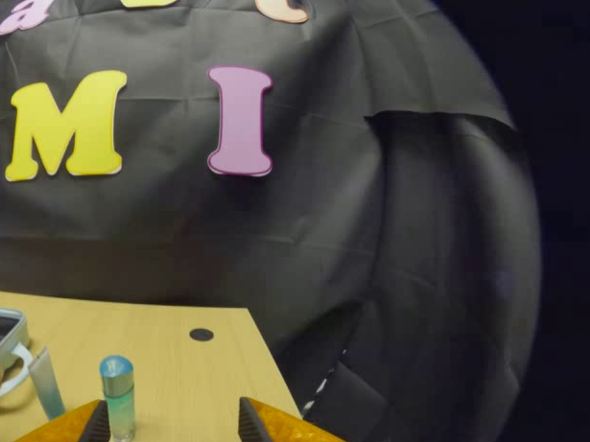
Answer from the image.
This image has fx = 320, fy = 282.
Operator: How far from the camera would you say the surface at 410,418 is? (Unit: centimeters) Reply in plain English.
Robot: Around 69.3 cm.
Operator: Tell me how far into the scene the surface at 19,249 sits, measured from the camera. (Unit: centimeters) Reply in plain English.
Robot: Close to 58.3 cm.
Operator: Is the gap between the camera and the surface at 189,417 smaller than 30 cm? Reply YES or NO.
Robot: NO.
